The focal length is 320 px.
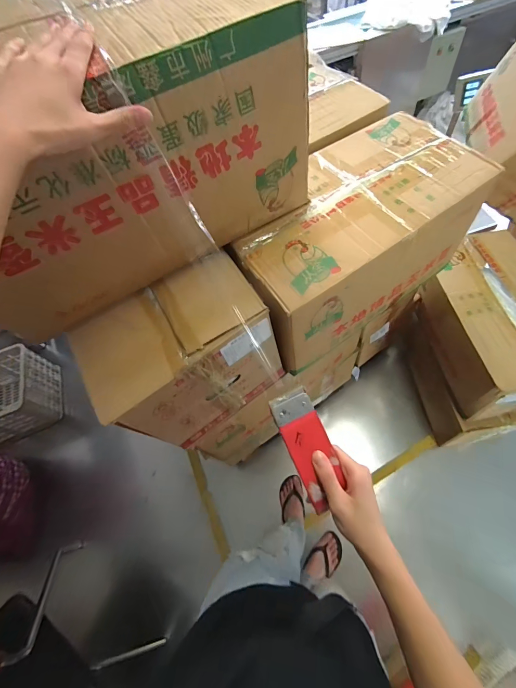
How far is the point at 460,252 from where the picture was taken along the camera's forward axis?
3.848ft

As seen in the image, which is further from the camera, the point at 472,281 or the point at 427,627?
the point at 472,281

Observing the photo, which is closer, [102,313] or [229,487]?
[102,313]

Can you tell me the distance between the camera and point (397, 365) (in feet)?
6.023

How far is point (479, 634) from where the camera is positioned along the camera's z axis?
1.355 metres

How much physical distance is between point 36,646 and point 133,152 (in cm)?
126.0

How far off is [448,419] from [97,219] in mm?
1537

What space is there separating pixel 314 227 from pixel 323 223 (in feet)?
0.072

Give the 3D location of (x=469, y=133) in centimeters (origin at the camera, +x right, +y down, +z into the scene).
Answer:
(95.9, -95.2, 128.3)

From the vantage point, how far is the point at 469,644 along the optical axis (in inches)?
53.97

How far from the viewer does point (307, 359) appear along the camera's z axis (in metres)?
0.806

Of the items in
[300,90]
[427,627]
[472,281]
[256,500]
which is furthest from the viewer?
[256,500]

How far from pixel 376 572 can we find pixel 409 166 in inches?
29.74

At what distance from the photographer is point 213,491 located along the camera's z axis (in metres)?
1.603

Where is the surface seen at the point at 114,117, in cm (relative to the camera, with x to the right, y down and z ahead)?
(-15.3, -24.5, 33.6)

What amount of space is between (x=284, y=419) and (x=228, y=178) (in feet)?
1.247

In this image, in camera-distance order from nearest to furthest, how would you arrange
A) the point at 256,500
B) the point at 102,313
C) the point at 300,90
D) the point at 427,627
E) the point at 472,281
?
1. the point at 427,627
2. the point at 300,90
3. the point at 102,313
4. the point at 472,281
5. the point at 256,500

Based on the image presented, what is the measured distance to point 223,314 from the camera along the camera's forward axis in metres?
0.572

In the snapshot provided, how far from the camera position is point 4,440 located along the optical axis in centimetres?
176.7

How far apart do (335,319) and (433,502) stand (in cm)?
131.7

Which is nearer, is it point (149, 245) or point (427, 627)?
point (427, 627)

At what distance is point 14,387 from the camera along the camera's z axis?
1.907 metres

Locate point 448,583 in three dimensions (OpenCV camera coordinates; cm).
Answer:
(83.2, 102.2, 145.6)
